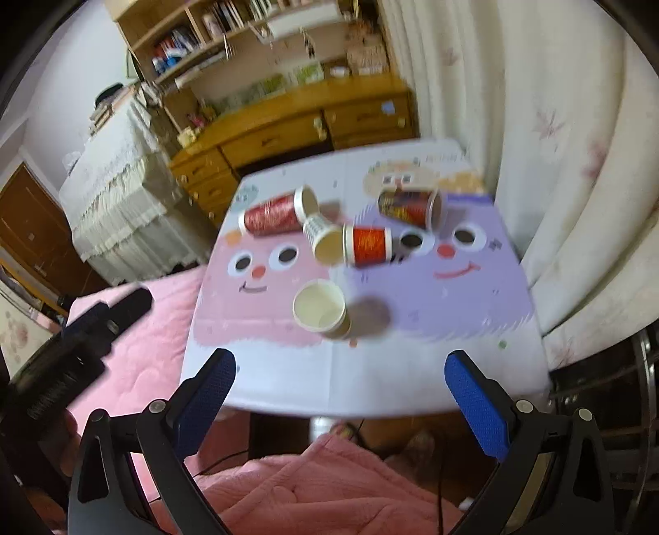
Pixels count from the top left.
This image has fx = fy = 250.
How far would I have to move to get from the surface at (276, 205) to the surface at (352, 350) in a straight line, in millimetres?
About 362 millimetres, straight-line.
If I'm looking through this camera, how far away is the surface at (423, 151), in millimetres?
Somewhere near 649 millimetres.
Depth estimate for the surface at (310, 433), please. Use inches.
41.1 inches from the camera.
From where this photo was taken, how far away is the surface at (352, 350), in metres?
Estimated at 0.416 metres.
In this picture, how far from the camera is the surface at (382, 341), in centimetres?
41.2 centimetres.
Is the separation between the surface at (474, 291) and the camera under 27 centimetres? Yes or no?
No
